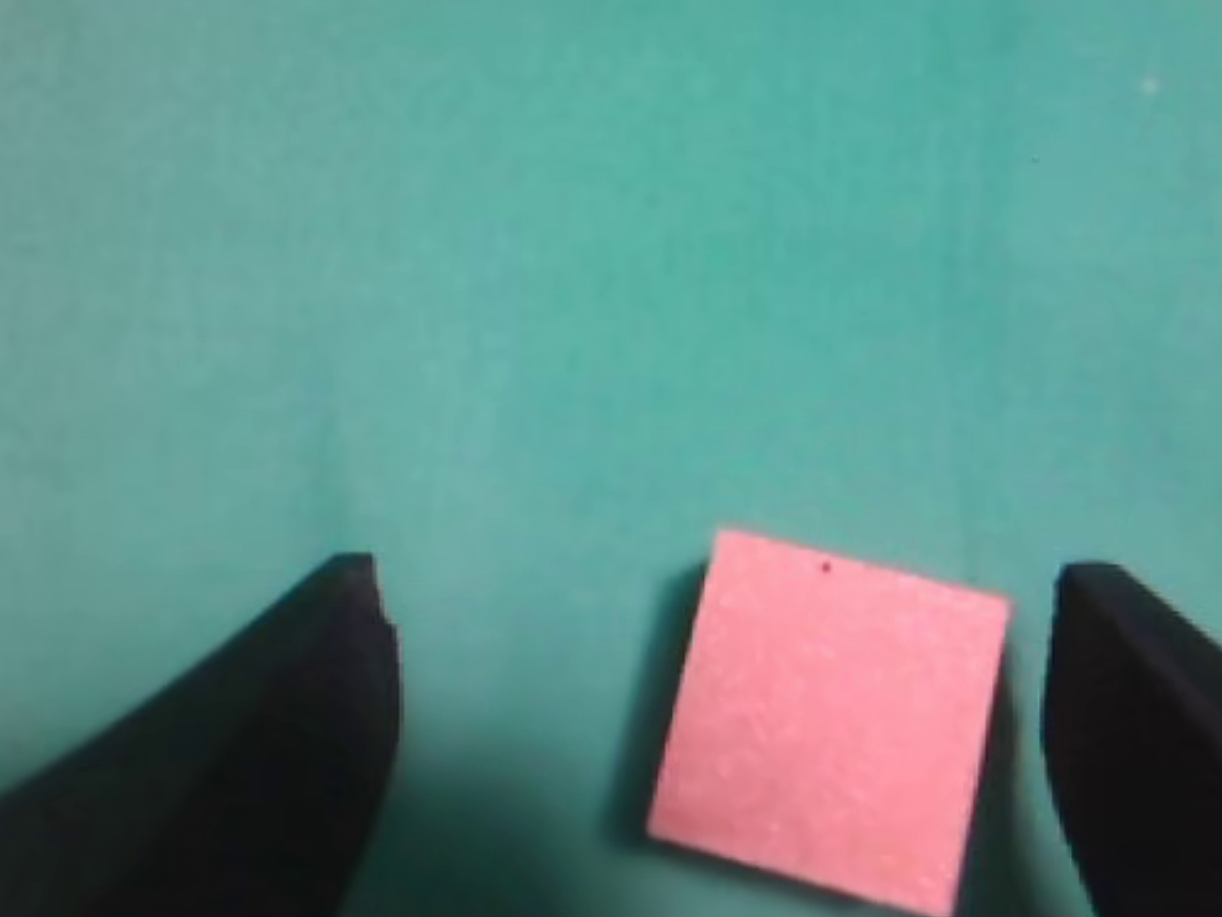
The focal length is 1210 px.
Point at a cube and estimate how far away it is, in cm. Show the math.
Pixel: (826, 740)
Endpoints: (682, 685), (980, 760)
Size in pixels = √((980 - 682)² + (760 - 685)²) = 307 px
Actual size ≈ 3.1 cm
Depth = focal length · actual size / size in pixels = 1210 · 3.1 / 307 = 12.2 cm
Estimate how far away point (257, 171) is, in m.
0.174
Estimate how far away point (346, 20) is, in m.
0.178
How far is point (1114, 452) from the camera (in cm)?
15.4
